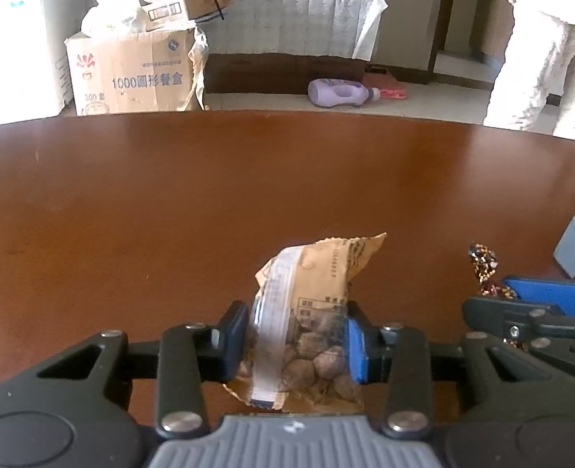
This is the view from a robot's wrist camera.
camera to the spot at (403, 67) distance pls
No need to be exact.
206cm

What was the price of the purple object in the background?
The price of the purple object cannot be determined from the photo.

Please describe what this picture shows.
A black robotic gripper is positioned around a partly transparent bag of brown, rounded pieces on a brown table, with a box and a purple bottle-like object in the background.

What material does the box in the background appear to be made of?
The box appears to be made of cardboard.

What's the camera's distance to the brown table at (183, 204)? No need to be exact.
28cm

